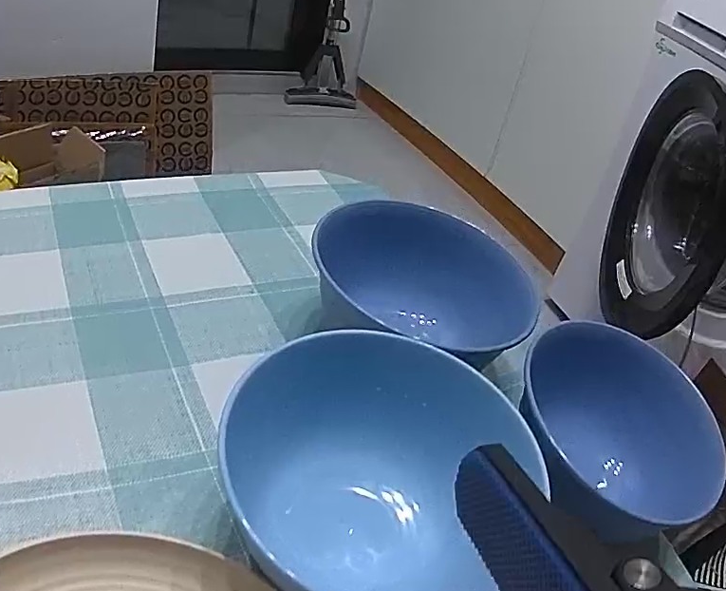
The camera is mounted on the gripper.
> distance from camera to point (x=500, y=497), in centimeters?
9.8 cm
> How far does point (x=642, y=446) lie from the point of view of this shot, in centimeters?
40.2 cm
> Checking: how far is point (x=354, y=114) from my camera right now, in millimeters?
2085 mm
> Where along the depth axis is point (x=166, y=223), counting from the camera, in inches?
20.2 in
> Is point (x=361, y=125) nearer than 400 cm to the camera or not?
yes
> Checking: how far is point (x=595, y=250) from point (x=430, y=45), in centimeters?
92.6 cm
